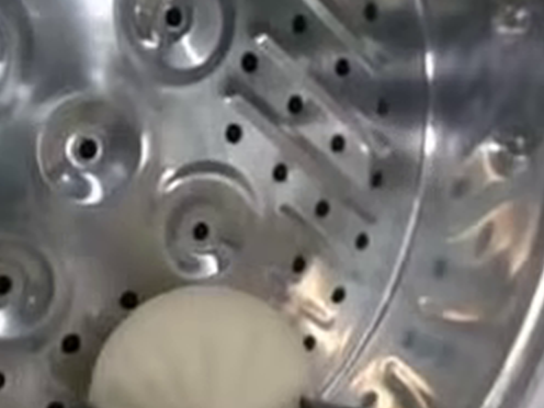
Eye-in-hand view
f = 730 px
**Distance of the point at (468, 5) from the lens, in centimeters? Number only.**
26.8

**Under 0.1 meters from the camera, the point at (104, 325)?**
no

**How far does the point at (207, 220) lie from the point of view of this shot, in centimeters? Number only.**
25.4

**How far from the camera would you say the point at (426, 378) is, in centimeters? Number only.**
27.6

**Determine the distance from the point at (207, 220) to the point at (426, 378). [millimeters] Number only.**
102

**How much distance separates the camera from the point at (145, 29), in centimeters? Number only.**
23.4

